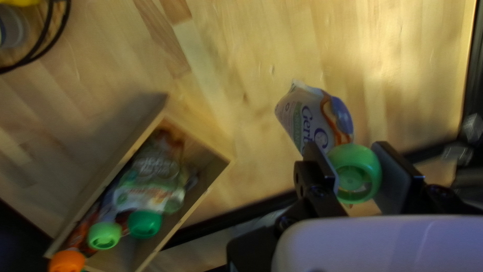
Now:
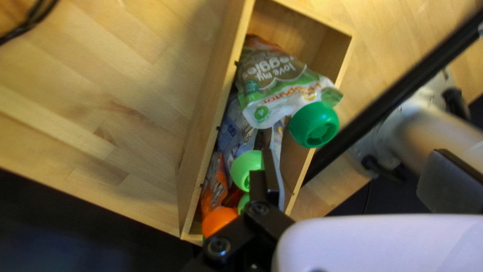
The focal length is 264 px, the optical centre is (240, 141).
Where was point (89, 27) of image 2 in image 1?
[47, 80]
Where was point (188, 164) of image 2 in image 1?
[82, 198]
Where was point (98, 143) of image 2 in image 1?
[20, 152]
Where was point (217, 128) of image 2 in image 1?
[104, 187]
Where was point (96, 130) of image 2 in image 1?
[23, 143]
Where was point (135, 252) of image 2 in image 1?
[21, 243]
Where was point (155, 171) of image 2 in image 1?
[61, 189]
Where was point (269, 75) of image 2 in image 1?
[150, 170]
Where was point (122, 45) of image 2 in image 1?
[68, 99]
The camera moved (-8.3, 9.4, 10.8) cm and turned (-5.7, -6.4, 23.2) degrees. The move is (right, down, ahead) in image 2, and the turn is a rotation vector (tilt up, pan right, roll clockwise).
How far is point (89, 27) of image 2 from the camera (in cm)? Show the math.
Same point in image 1: (47, 80)
Lens distortion: small
Corrected for the turn = (47, 80) rotated by (5.7, 6.4, -23.2) degrees = (74, 129)
Disparity in y = 129 - 27 = 102 px
Pixels from centre = 129 - 141 = -12 px
Depth = (focal length · move down - pixels from centre · move ahead) / disparity = (264 · 9.4 - (-12) · 10.8) / 102 = (2481.6 - (-129.6)) / 102 = 2611.2 / 102 = 25.6 cm
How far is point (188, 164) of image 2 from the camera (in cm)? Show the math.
Same point in image 1: (82, 198)
Lens distortion: small
Corrected for the turn = (82, 198) rotated by (5.7, 6.4, -23.2) degrees = (149, 217)
Disparity in y = 217 - 164 = 53 px
Pixels from centre = 217 - 141 = 76 px
Depth = (focal length · move down - pixels from centre · move ahead) / disparity = (264 · 9.4 - 76 · 10.8) / 53 = (2481.6 - 820.8) / 53 = 1660.8 / 53 = 31.3 cm
